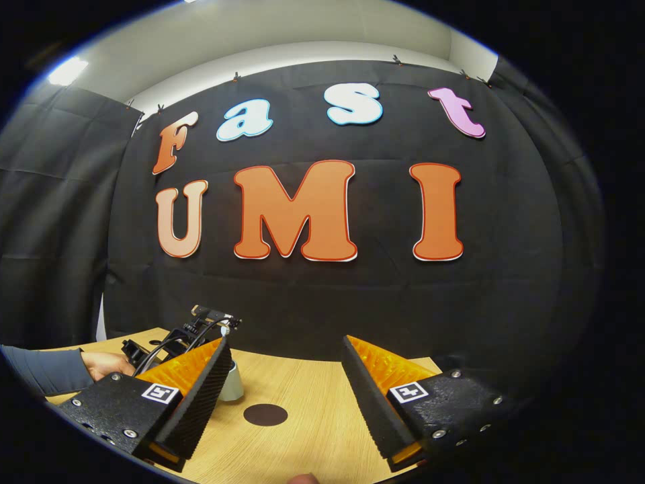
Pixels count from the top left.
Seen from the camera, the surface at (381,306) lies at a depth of 53.0 cm.
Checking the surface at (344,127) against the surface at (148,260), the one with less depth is the surface at (344,127).
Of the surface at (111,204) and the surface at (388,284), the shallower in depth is the surface at (388,284).
